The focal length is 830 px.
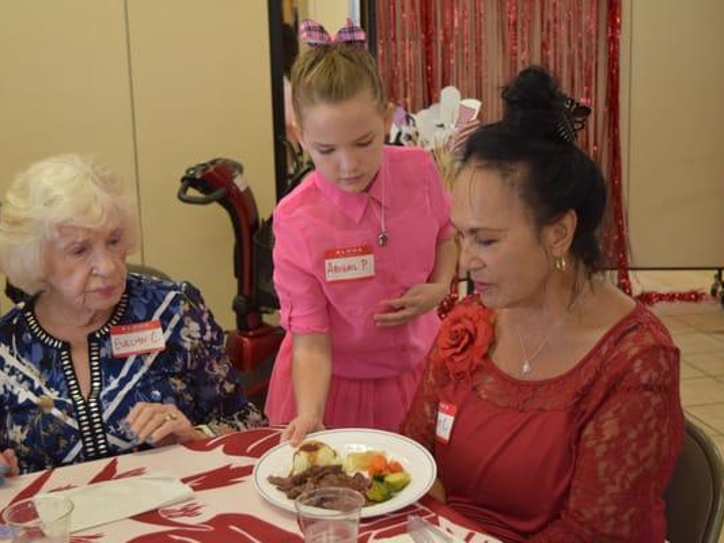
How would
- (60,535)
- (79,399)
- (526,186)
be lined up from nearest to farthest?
(60,535) → (526,186) → (79,399)

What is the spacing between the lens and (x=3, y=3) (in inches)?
154

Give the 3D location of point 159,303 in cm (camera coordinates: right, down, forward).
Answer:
(-47, 7, 194)

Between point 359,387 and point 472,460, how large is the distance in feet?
1.98

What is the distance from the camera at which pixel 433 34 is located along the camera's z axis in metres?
6.21

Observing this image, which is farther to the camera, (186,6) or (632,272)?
(632,272)

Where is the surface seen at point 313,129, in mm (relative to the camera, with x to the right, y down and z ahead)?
(-106, -309, 1798)

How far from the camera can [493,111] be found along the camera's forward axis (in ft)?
20.8

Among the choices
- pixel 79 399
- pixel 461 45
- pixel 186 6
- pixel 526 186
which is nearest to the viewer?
pixel 526 186

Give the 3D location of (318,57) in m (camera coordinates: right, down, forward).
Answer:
(-0.10, -0.48, 1.85)

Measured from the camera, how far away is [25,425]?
5.83 feet

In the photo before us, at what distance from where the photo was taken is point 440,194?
7.15 feet

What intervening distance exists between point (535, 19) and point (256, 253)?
351 cm

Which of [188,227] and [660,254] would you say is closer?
[188,227]

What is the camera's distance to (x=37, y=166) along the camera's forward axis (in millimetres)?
1854

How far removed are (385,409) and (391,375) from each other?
0.09 m

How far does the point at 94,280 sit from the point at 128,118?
101 inches

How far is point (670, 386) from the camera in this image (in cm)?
140

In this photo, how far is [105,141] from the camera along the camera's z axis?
13.7ft

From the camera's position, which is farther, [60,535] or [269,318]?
[269,318]

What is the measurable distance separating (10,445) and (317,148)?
93cm

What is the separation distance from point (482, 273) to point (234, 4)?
3144mm

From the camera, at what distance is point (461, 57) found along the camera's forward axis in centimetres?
630
